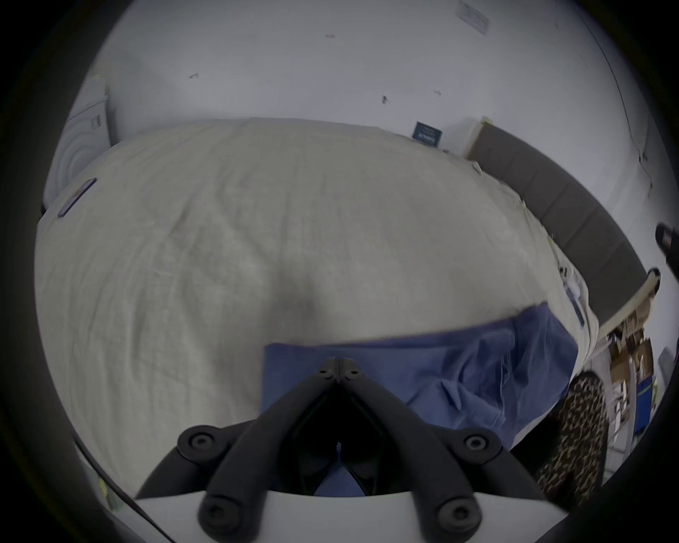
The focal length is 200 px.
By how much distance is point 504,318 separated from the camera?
0.232m

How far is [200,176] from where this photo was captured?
10.83 inches

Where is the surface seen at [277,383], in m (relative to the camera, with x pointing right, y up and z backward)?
(-0.049, -0.087, -0.135)

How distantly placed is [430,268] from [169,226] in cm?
35.7

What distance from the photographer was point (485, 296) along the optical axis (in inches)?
9.84

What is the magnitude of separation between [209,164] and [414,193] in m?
0.426

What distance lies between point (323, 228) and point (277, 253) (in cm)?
7.2

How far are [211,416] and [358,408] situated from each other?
0.408ft

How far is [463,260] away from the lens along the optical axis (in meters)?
0.285

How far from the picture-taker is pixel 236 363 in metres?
0.138

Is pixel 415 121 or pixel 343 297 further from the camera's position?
pixel 415 121

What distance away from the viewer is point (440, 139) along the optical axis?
0.931m

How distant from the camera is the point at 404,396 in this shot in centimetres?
14.3

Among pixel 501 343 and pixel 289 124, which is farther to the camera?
pixel 289 124

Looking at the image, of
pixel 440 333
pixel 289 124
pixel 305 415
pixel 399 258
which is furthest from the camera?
pixel 289 124

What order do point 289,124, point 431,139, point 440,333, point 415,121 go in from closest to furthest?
point 440,333, point 289,124, point 415,121, point 431,139

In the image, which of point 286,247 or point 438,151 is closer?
point 286,247

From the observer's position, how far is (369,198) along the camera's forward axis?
32.5cm

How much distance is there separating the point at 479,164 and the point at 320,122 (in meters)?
0.866

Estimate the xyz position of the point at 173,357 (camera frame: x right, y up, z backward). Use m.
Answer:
(-0.142, -0.073, -0.122)

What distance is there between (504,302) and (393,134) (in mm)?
955

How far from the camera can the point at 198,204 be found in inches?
9.12

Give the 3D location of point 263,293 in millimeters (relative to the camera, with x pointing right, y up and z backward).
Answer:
(-73, -20, -181)
